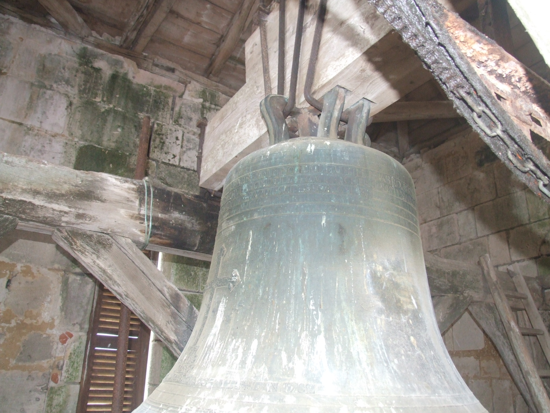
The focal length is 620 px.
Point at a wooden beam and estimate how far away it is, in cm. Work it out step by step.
Position in the image: (133, 283)
Opposite edges: (67, 227), (190, 334)
Size in pixels = √((190 - 67)² + (334 - 227)²) = 163 px
Actual size ≈ 73.7 cm
Depth = focal length × actual size / size in pixels = 620 × 73.7 / 163 = 280.3 cm
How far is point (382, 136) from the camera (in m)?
5.132
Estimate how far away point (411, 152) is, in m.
5.112
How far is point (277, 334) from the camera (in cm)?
205.4
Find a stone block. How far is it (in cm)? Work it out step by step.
Position in the image: (467, 191)
Opposite edges: (440, 205), (493, 178)
Size in pixels = √((493 - 440)² + (205 - 178)²) = 59 px
Actual size ≈ 43.1 cm
Depth = focal length × actual size / size in pixels = 620 × 43.1 / 59 = 452.9 cm
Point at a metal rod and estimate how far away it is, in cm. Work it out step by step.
Position in the image: (143, 148)
Opposite edges: (138, 179), (147, 116)
Size in pixels = √((147 - 138)² + (179 - 116)²) = 64 px
Actual size ≈ 36.3 cm
Depth = focal length × actual size / size in pixels = 620 × 36.3 / 64 = 351.7 cm
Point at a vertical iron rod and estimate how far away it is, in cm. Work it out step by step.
Position in the image: (201, 143)
Opposite edges: (199, 179), (203, 117)
Size in pixels = √((203 - 199)² + (179 - 117)²) = 62 px
Actual size ≈ 38.3 cm
Depth = focal length × actual size / size in pixels = 620 × 38.3 / 62 = 383.0 cm
